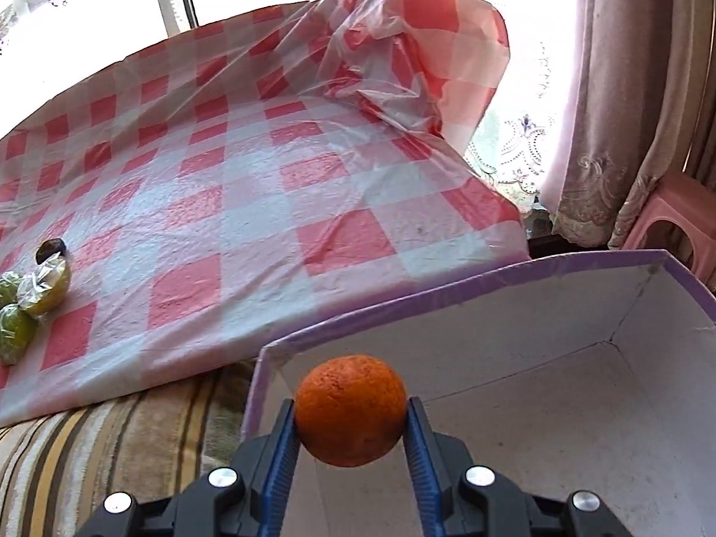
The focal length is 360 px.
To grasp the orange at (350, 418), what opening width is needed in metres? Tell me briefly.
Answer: That'd be about 0.036 meters.
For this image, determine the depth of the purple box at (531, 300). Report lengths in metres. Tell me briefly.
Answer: The camera is 0.218 meters from the purple box at (531, 300).
